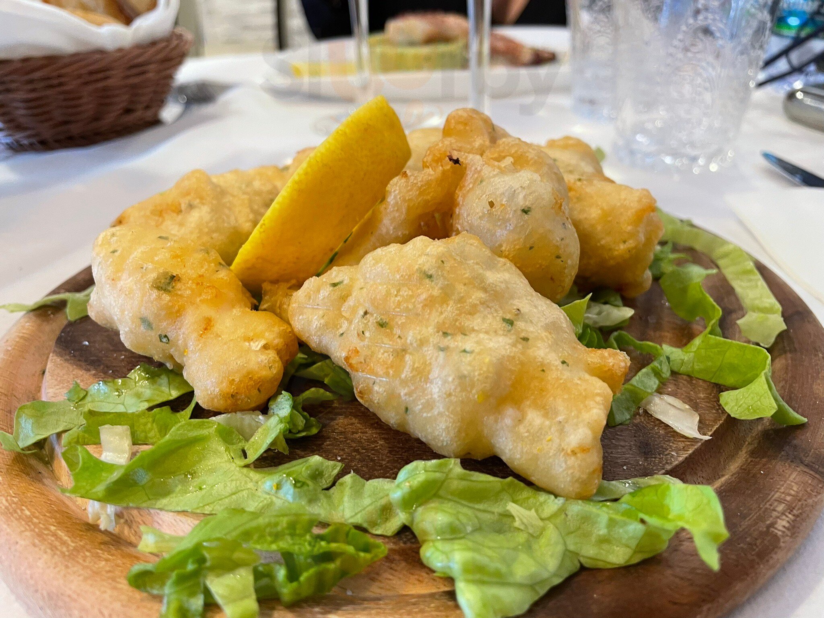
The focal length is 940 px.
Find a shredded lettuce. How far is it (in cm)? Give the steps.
Position in the image: (228, 481)
Opposite edges: (65, 460), (399, 515)
Apparent span = sqrt((399 - 65)^2 + (515 - 460)^2) = 338 px
Actual span: about 8.7 cm
Depth = focal length * actual span / apparent span = 940 * 8.7 / 338 = 24.2 cm
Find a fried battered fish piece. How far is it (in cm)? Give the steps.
Position in the image: (465, 357)
Opposite edges: (312, 279), (601, 432)
Apparent span = sqrt((601 - 312)^2 + (432 - 279)^2) = 327 px
Actual span: about 8.7 cm
Depth = focal length * actual span / apparent span = 940 * 8.7 / 327 = 25.0 cm
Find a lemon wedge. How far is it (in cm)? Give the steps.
Position in the image: (325, 198)
Opposite edges: (248, 287), (396, 114)
Apparent span = sqrt((396 - 248)^2 + (287 - 114)^2) = 228 px
Actual span: about 7.2 cm
Depth = focal length * actual span / apparent span = 940 * 7.2 / 228 = 29.7 cm
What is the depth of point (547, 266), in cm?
28.5
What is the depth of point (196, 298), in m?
0.281
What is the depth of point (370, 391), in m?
0.252
